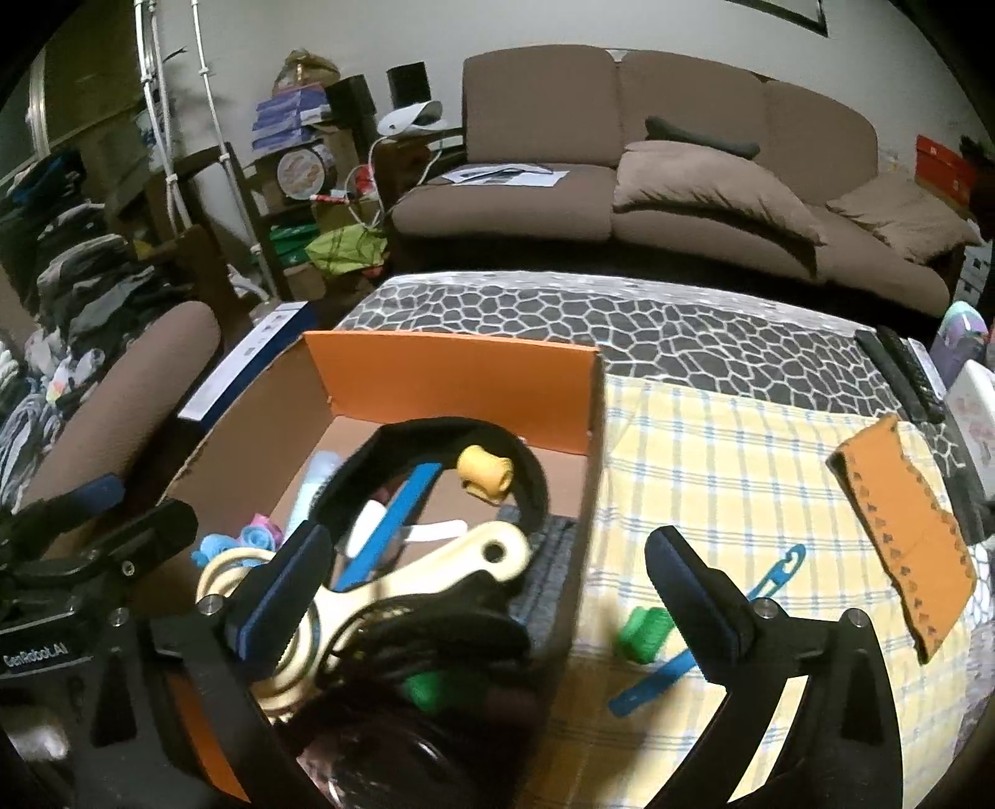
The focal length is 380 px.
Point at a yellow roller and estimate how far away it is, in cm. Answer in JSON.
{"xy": [485, 480], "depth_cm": 24.6}
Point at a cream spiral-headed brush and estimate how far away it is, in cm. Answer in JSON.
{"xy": [398, 579], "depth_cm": 15.5}
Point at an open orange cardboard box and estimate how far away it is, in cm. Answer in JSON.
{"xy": [448, 386], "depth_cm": 27.2}
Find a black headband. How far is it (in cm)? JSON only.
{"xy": [435, 436], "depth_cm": 26.1}
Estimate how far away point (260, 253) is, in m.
0.978
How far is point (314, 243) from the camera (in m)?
1.110
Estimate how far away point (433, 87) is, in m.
1.180
